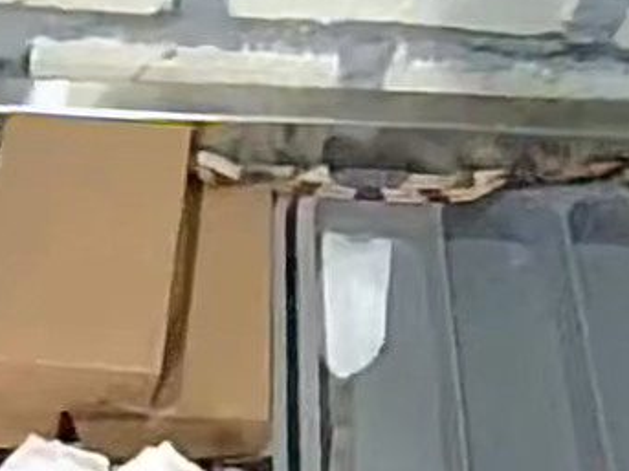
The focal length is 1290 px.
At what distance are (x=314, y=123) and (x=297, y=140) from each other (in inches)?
0.77

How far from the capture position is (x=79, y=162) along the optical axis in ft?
2.356

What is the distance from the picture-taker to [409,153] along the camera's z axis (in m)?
0.804

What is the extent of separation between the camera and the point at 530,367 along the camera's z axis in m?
0.740

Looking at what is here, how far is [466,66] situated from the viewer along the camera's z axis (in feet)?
2.602

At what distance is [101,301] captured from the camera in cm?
68.6

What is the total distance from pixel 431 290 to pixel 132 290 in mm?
186

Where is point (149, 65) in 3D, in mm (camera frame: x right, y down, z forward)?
(-101, -104, 781)

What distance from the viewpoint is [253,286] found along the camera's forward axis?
747mm

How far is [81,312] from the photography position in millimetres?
682

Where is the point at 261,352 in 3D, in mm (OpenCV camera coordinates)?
(-30, 65, 718)

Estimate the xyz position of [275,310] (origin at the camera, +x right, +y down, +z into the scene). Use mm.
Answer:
(-23, 43, 741)

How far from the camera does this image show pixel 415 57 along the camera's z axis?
789mm

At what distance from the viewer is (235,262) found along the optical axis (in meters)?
0.755

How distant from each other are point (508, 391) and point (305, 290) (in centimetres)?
12.9

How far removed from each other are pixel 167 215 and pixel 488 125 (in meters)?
0.228
